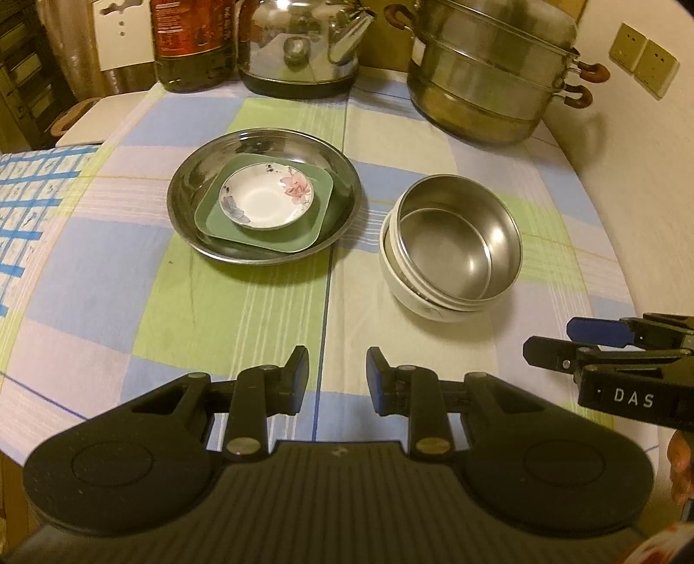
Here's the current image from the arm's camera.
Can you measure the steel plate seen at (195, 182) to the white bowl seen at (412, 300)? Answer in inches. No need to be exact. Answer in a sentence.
It's about 11 in.
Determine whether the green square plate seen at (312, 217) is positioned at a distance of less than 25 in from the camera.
yes
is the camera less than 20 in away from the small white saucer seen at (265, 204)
yes
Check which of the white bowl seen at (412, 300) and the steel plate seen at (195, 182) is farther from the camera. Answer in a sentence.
I'd go with the steel plate.
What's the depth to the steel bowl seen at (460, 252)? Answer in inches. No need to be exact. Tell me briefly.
Depth: 11 in.
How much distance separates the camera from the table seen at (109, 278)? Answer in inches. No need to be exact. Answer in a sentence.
The camera is 11 in from the table seen at (109, 278).
